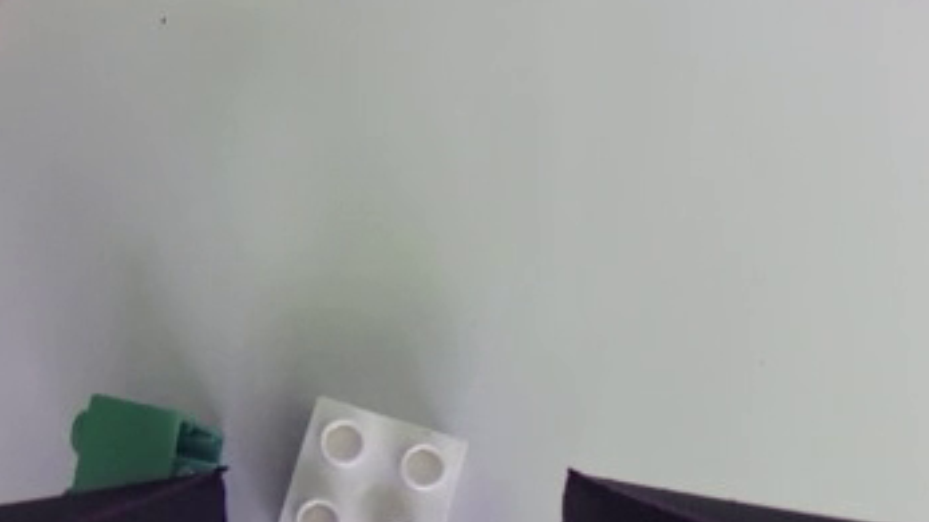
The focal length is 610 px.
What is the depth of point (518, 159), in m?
0.160
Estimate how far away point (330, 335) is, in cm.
14.2
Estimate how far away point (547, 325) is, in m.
0.148
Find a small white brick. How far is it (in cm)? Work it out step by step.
Position in the image: (376, 493)
Edge pixels: (292, 470), (448, 518)
Apparent size = √((448 - 292)² + (518 - 470)²) = 163 px
Actual size ≈ 3.2 cm
Distance from the camera = focal length · actual size / apparent size = 610 · 3.2 / 163 = 12.0 cm
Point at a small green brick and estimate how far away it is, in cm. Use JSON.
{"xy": [137, 445], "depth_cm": 10.1}
